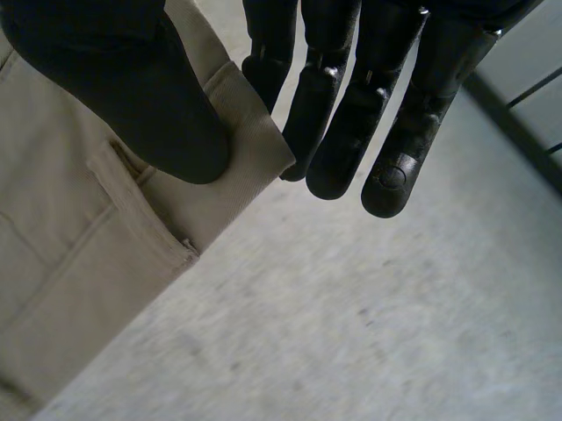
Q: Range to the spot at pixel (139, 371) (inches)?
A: Somewhere near 18.5 inches.
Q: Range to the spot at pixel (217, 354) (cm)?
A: It's about 52.0 centimeters away.
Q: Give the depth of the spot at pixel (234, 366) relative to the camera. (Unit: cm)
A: Close to 52.4 centimeters.
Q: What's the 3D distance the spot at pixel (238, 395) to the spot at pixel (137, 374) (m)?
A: Approximately 0.148 meters.
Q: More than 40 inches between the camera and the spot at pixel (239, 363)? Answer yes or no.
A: No.
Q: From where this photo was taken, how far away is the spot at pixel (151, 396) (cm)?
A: I'd say 46.6 centimeters.
